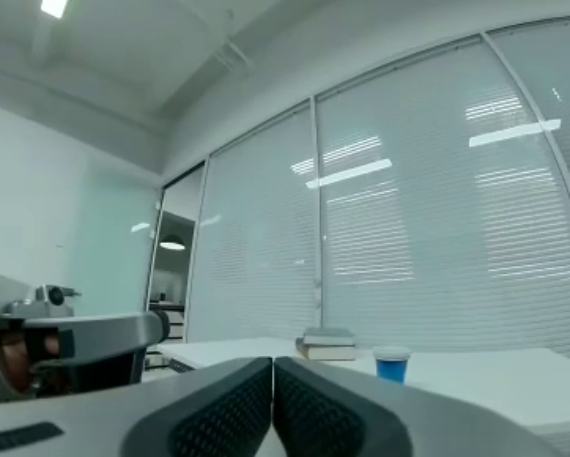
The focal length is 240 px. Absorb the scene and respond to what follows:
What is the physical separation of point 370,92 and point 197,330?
1.893m

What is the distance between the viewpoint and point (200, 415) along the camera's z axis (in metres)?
0.061

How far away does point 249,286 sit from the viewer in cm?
136.3

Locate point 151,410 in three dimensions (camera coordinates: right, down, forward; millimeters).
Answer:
(-41, 57, 56)

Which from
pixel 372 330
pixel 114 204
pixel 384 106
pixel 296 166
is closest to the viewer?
pixel 372 330

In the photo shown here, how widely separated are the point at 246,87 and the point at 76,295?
2419 mm

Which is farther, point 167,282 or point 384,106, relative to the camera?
point 167,282

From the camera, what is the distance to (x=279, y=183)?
1.453 meters

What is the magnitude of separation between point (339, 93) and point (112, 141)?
94.41 inches

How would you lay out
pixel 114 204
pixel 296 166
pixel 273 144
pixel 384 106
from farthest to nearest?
pixel 114 204
pixel 273 144
pixel 296 166
pixel 384 106

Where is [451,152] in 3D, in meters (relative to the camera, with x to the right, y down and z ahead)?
(0.722, -0.337, 0.899)

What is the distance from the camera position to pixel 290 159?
1452 mm

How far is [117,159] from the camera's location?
2176 mm

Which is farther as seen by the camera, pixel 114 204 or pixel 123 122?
pixel 123 122

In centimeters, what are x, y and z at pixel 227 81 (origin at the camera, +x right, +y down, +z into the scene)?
(-59.6, -157.2, 226.5)

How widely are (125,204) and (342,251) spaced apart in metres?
2.256

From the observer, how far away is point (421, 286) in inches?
33.49

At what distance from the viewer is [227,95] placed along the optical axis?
2161mm

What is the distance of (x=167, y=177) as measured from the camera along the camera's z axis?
8.045ft

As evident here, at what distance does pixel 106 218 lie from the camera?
6.565 ft

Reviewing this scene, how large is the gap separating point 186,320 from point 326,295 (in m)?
1.145

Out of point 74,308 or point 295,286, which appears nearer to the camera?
point 295,286

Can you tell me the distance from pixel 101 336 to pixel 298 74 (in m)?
1.939
